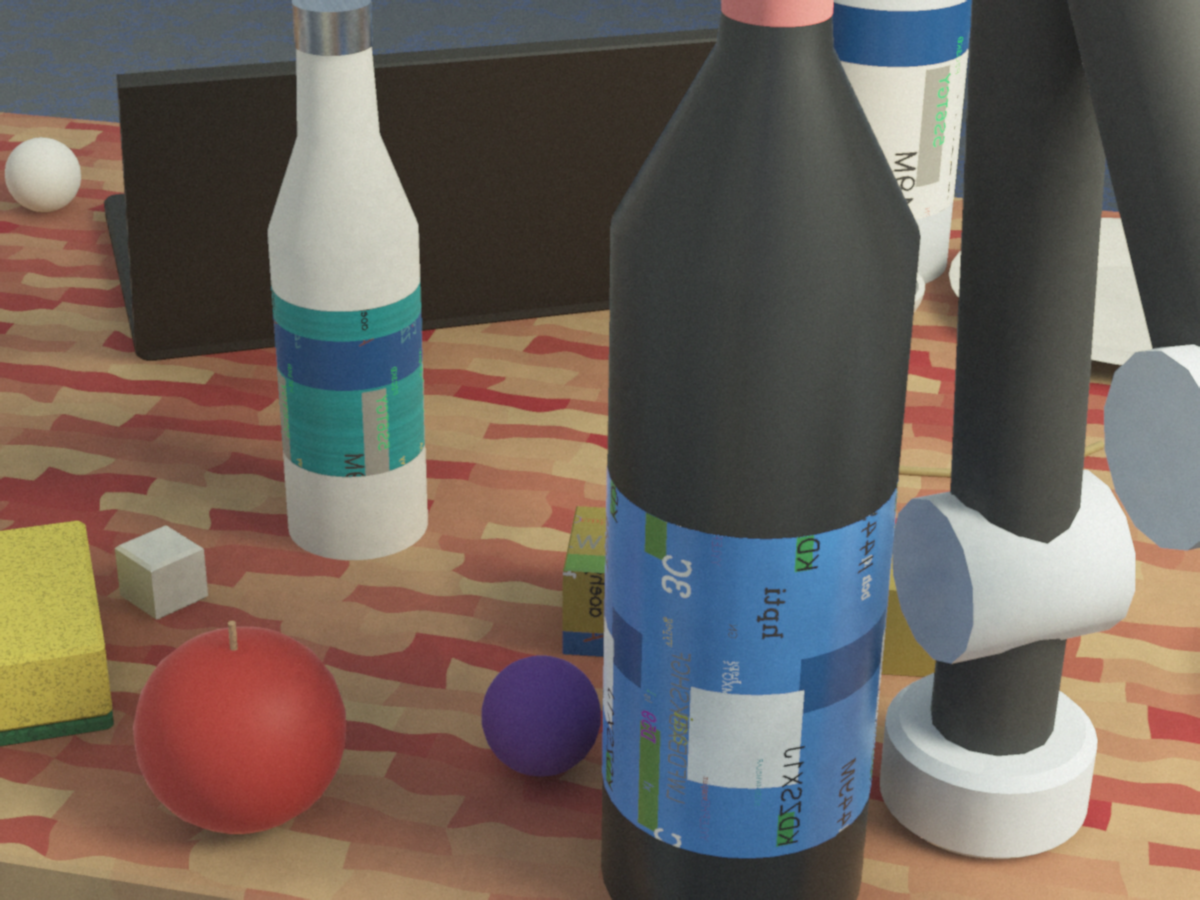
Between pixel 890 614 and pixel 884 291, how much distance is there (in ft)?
0.815

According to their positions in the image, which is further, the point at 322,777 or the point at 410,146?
the point at 410,146

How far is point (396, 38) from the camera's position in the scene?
172.98 inches

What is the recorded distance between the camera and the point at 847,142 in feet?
1.822

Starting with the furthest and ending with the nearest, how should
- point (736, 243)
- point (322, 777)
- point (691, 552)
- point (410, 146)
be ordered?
1. point (410, 146)
2. point (322, 777)
3. point (691, 552)
4. point (736, 243)

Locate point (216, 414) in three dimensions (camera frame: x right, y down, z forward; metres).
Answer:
(-0.183, -0.017, 0.984)

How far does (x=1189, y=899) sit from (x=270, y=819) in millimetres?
307

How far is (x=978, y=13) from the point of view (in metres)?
0.608

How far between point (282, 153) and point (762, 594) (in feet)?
1.395

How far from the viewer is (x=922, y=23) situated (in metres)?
1.053

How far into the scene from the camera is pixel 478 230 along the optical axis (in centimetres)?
101.2

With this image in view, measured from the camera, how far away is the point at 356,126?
0.796 meters

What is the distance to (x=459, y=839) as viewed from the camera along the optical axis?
27.89 inches

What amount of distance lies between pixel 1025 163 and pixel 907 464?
0.349 m

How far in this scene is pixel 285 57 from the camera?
4270 mm

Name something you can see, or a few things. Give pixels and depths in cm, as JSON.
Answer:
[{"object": "bottle", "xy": [346, 306], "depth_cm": 81.3}, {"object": "ball", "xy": [42, 174], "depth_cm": 118.0}]

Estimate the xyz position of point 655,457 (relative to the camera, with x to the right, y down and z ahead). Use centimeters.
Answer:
(1.6, 0.2, 58.7)

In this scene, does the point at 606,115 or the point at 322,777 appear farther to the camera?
the point at 606,115
